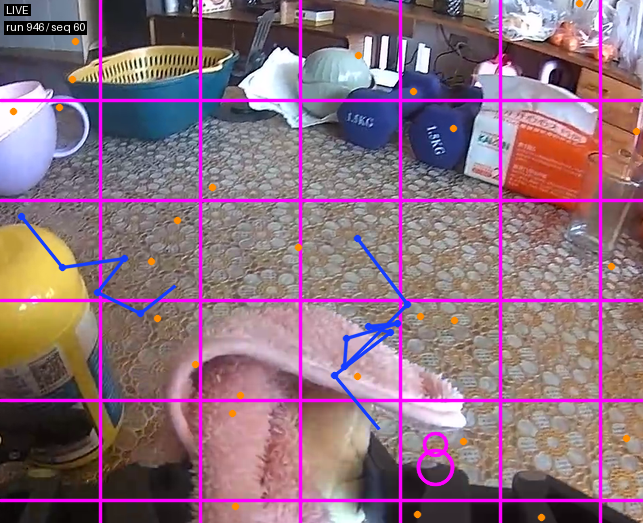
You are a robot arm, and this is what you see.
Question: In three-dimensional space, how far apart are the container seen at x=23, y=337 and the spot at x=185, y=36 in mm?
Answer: 2431

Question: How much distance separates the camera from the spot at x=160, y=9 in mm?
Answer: 2277

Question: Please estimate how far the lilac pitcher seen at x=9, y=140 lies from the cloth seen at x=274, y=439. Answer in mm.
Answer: 406

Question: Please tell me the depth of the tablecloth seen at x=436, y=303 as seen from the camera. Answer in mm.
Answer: 327

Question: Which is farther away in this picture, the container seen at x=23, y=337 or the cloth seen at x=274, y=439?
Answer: container

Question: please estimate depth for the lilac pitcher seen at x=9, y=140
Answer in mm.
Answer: 374

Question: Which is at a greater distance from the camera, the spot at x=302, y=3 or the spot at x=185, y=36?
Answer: spot at x=185, y=36

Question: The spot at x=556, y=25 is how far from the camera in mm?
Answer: 1389

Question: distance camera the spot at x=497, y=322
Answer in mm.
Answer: 316

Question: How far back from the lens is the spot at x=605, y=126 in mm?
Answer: 1373

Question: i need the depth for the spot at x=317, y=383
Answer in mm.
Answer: 103

